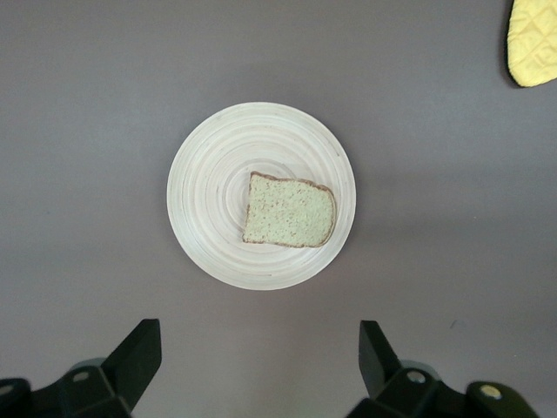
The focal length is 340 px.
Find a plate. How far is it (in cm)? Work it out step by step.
Pixel: (275, 139)
Edges: (167, 196), (355, 196)
Size in the image = 355 - 167 = 188 px
Real size ≈ 30.2 cm
Depth = focal length × real size / size in the image = 340 × 30.2 / 188 = 54.6 cm
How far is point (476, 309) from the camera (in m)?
0.61
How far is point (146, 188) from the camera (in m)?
0.57
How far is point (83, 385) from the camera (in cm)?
10.2
